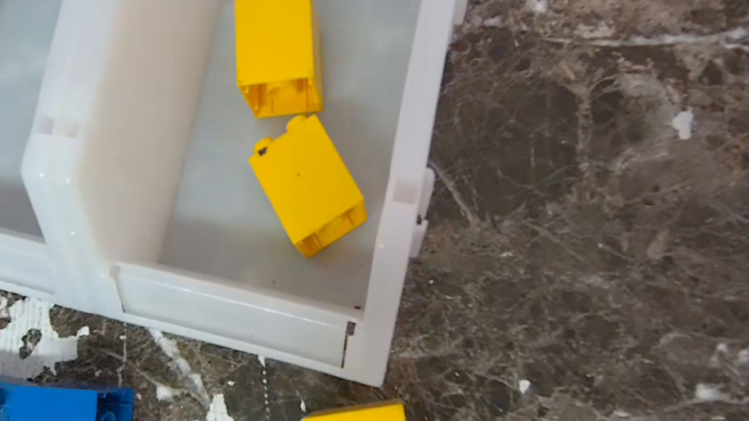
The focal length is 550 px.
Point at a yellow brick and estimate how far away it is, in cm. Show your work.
Location: (302, 172)
Edge pixels: (280, 137), (338, 238)
Span in pixels = sqrt((338 - 280)^2 + (238 - 137)^2) = 116 px
True span ≈ 4.7 cm
Depth = focal length * true span / span in pixels = 550 * 4.7 / 116 = 22.3 cm
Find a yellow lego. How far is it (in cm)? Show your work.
Location: (275, 19)
Edge pixels: (235, 50), (319, 45)
Span in pixels = sqrt((319 - 235)^2 + (50 - 45)^2) = 84 px
True span ≈ 3.4 cm
Depth = focal length * true span / span in pixels = 550 * 3.4 / 84 = 22.3 cm
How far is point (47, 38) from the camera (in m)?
0.279
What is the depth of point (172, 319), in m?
0.215
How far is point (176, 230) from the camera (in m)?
0.254
